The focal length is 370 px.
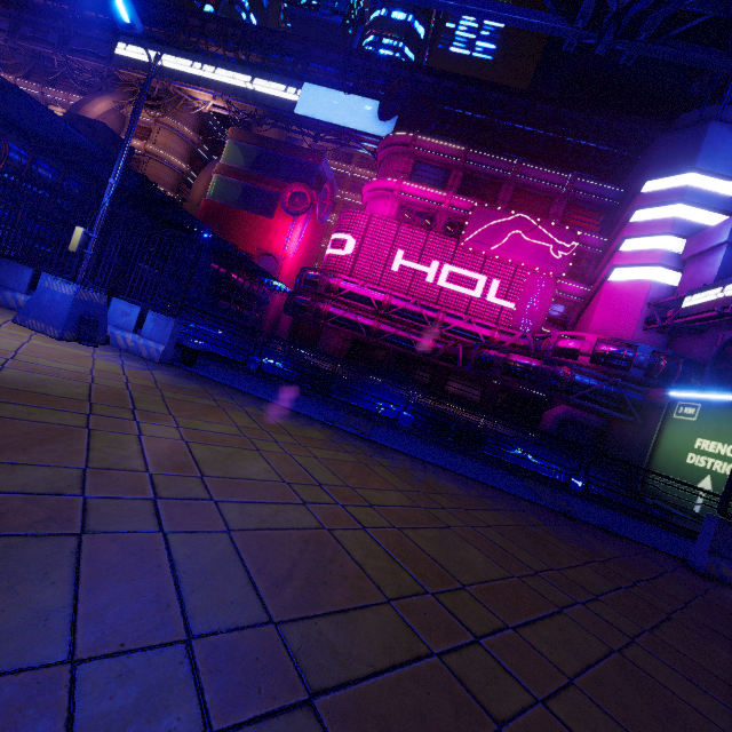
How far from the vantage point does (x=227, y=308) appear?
37.0 meters

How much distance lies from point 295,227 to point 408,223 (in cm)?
1644

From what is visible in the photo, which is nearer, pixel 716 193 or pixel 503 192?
pixel 716 193

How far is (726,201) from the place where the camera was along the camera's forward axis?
27156 millimetres

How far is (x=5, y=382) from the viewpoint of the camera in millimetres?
3938

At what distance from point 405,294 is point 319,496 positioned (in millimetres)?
31717

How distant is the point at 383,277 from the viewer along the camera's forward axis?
34562 millimetres

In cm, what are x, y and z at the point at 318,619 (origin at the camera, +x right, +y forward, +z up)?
(-28, 213, -148)

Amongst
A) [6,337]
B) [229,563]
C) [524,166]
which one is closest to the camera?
[229,563]

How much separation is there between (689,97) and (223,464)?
82.2 metres

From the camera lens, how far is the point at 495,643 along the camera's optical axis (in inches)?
97.8

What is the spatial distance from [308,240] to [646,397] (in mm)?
41263

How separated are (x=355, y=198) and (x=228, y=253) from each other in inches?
1679

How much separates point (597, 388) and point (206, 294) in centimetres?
3172

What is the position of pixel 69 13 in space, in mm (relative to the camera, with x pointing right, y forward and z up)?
(-37303, 46000, 44347)

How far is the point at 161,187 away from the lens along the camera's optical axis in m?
52.2

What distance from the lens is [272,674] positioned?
1.69 meters

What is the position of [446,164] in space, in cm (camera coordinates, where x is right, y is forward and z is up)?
(795, 3606, 1989)

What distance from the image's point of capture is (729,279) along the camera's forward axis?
2039 centimetres

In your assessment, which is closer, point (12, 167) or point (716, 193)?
point (12, 167)

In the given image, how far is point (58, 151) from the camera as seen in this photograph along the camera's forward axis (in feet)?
56.2

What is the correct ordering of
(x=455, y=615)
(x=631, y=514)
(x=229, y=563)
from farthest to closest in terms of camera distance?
1. (x=631, y=514)
2. (x=455, y=615)
3. (x=229, y=563)
